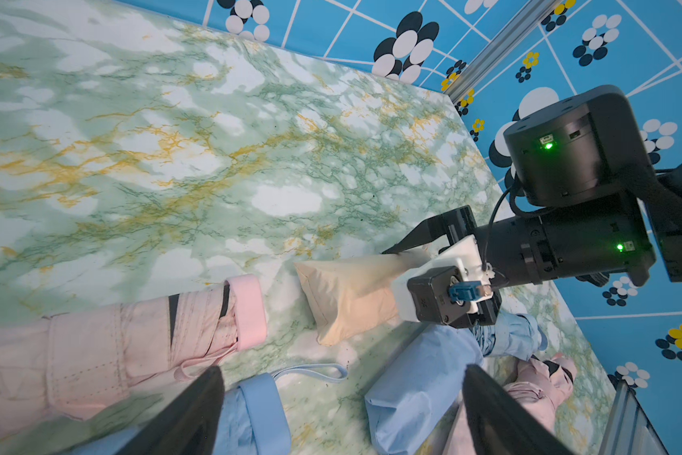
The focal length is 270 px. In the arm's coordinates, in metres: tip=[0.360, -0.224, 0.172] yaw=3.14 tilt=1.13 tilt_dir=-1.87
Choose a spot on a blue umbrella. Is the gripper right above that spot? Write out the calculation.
Blue umbrella: at (257, 417)
Where the gripper would land: (240, 396)
Offset right in the picture ~ 0.013 m
Offset up in the picture ~ -0.012 m
Picture right, in the arm's axes = (cos(yaw), sin(yaw)) = (cos(3.14), sin(3.14)) = (-1.000, 0.002)
Picture up, in the arm's axes = (-sin(yaw), cos(yaw)) = (-0.002, -1.000)
Move = offset right * picture right + offset up * picture up = 0.013 * (-1.000, 0.002) + (-0.012) * (-0.002, -1.000) = (-0.013, 0.012) m
New position = tip + move = (0.360, -0.224) + (-0.013, 0.012) = (0.347, -0.212) m
Length of the move = sqrt((-0.013)**2 + 0.012**2) = 0.018 m
Lined up (within 0.02 m)? 0.018 < 0.02, so yes
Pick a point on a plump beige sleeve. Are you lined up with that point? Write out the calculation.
Plump beige sleeve: at (348, 292)
Where the gripper would land: (240, 396)
Offset right in the picture ~ 0.075 m
Offset up in the picture ~ 0.076 m
Picture right, in the arm's axes = (cos(yaw), sin(yaw)) = (cos(3.14), sin(3.14)) = (-1.000, 0.002)
Picture up, in the arm's axes = (-sin(yaw), cos(yaw)) = (-0.002, -1.000)
Move = offset right * picture right + offset up * picture up = 0.075 * (-1.000, 0.002) + 0.076 * (-0.002, -1.000) = (-0.075, -0.076) m
New position = tip + move = (0.360, -0.224) + (-0.075, -0.076) = (0.285, -0.300) m
Length of the move = sqrt((-0.075)**2 + (-0.076)**2) = 0.107 m
Lined up (within 0.02 m)? 0.107 >= 0.02, so no
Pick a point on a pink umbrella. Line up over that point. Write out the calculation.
Pink umbrella: at (127, 333)
Where the gripper would land: (240, 396)
Offset right in the picture ~ -0.076 m
Offset up in the picture ~ 0.029 m
Picture right, in the arm's axes = (cos(yaw), sin(yaw)) = (cos(3.14), sin(3.14)) = (-1.000, 0.002)
Picture up, in the arm's axes = (-sin(yaw), cos(yaw)) = (-0.002, -1.000)
Move = offset right * picture right + offset up * picture up = -0.076 * (-1.000, 0.002) + 0.029 * (-0.002, -1.000) = (0.076, -0.029) m
New position = tip + move = (0.360, -0.224) + (0.076, -0.029) = (0.436, -0.253) m
Length of the move = sqrt(0.076**2 + (-0.029)**2) = 0.081 m
Lined up before the move (within 0.02 m)? 0.081 >= 0.02, so no
